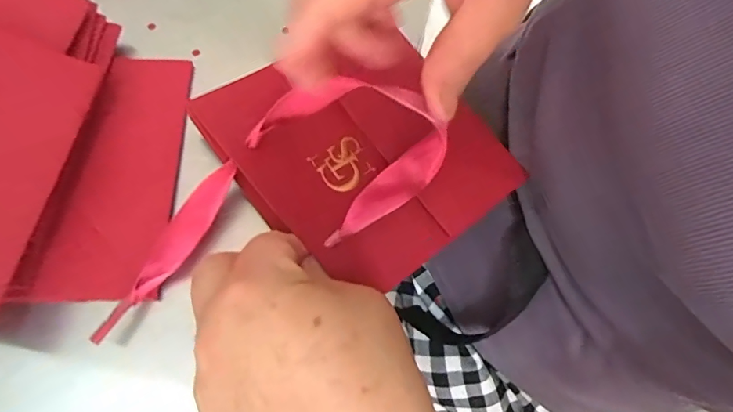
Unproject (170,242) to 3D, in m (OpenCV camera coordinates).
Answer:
(-0.097, 0.018, 0.220)

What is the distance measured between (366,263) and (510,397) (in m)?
0.233

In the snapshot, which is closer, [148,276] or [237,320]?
[237,320]

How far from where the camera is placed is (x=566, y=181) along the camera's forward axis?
0.223m

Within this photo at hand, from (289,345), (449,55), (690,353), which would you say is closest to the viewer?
(289,345)

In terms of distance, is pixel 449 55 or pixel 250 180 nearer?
pixel 449 55

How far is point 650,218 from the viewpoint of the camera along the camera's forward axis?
0.206m

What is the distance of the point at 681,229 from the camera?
0.654 feet

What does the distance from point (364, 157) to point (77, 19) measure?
17.1 centimetres

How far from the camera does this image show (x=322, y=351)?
13.9cm

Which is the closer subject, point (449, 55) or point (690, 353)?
point (449, 55)

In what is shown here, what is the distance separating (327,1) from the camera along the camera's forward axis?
0.151m

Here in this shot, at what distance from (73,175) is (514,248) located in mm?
243

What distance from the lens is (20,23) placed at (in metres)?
0.223

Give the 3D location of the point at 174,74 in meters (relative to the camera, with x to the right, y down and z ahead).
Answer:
(-0.114, -0.078, 0.262)

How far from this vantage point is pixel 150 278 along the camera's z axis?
0.695 ft

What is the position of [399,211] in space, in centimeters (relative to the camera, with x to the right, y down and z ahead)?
(1.7, 0.3, 22.4)

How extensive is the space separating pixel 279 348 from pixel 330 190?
112mm

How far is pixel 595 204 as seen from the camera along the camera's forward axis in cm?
21.7

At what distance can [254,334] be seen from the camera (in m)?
0.144

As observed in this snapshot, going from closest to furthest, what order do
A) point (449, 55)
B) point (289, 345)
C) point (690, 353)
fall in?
point (289, 345) < point (449, 55) < point (690, 353)

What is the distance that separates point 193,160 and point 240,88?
48 millimetres

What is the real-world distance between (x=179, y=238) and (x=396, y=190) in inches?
4.36
